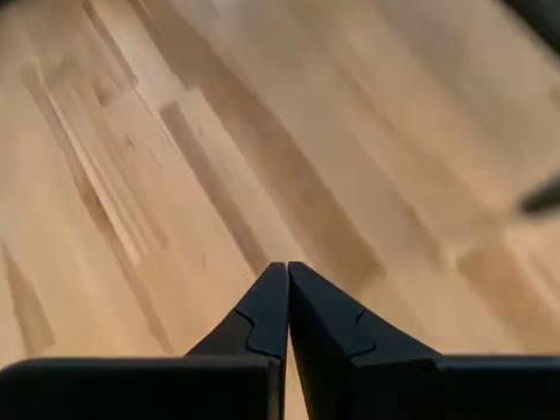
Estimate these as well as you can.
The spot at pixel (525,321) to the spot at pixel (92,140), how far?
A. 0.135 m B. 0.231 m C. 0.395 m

C. 0.395 m

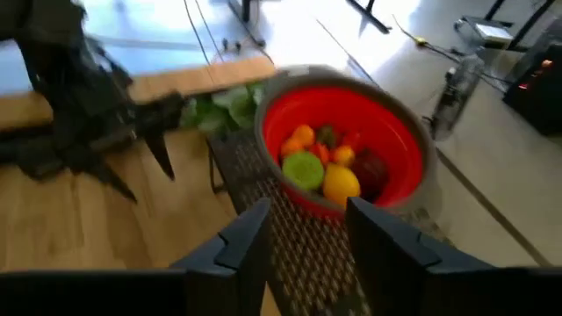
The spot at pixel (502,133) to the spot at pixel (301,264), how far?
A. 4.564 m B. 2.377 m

B. 2.377 m

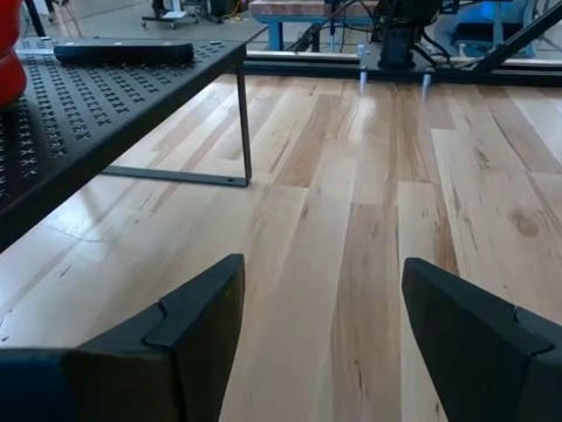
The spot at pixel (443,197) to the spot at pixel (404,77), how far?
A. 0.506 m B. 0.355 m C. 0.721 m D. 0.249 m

B. 0.355 m

